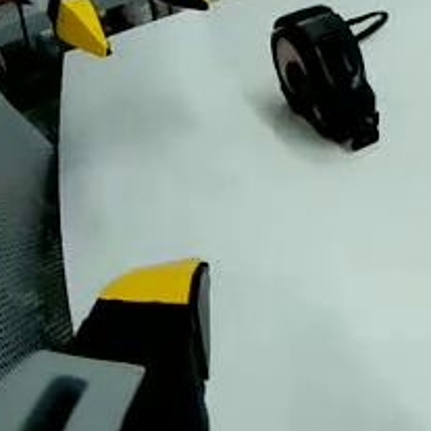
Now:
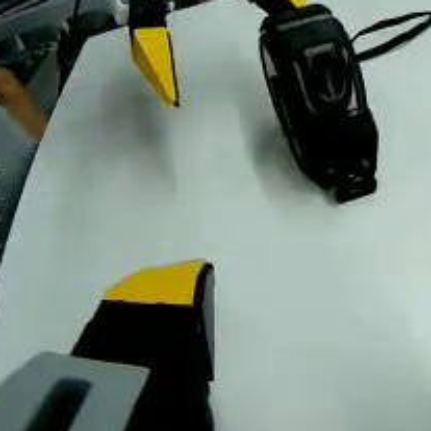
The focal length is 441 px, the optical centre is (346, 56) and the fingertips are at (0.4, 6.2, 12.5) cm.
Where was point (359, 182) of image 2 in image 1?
[367, 132]
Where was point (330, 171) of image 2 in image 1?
[344, 130]
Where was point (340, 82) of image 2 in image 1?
[352, 60]
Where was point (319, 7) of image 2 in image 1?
[323, 7]
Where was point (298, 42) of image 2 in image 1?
[316, 33]
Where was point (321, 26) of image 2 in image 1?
[330, 20]
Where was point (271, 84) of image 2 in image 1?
[284, 70]
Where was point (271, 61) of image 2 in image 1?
[293, 49]
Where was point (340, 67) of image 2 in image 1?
[349, 50]
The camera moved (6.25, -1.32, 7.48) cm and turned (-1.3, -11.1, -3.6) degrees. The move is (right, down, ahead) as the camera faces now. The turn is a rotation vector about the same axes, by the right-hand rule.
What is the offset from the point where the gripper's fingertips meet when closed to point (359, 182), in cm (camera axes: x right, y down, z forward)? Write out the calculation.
Match in image 1: (367, 132)
Lens distortion: small
Corrected for the turn = (367, 132) rotated by (1.3, 11.1, 3.6) degrees = (450, 128)
Shift in x = 450 - 359 = 91 px
Pixels from centre = 450 - 346 = 104 px
Depth = (focal length * move right - pixels from centre * move ahead) / shift = (441 * 6.25 - 104 * 7.48) / 91 = (2756.25 - 777.92) / 91 = 1978.33 / 91 = 21.7 cm
Right of the camera: about 0.7 cm
Down from the camera: about 6.4 cm
Offset = (right, down, depth) - fingertips = (0.7, 6.4, 21.7) - (0.4, 6.2, 12.5) = (0.3, 0.2, 9.2) cm
Between the fingers? no
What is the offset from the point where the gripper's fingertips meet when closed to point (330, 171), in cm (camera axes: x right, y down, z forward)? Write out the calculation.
Match in image 1: (344, 130)
Lens distortion: small
Corrected for the turn = (344, 130) rotated by (1.3, 11.1, 3.6) degrees = (426, 123)
Shift in x = 426 - 330 = 96 px
Pixels from centre = 426 - 346 = 80 px
Depth = (focal length * move right - pixels from centre * move ahead) / shift = (441 * 6.25 - 80 * 7.48) / 96 = (2756.25 - 598.4) / 96 = 2157.85 / 96 = 22.5 cm
Right of the camera: about -0.9 cm
Down from the camera: about 6.0 cm
Offset = (right, down, depth) - fingertips = (-0.9, 6.0, 22.5) - (0.4, 6.2, 12.5) = (-1.3, -0.2, 10.0) cm
Between the fingers? no
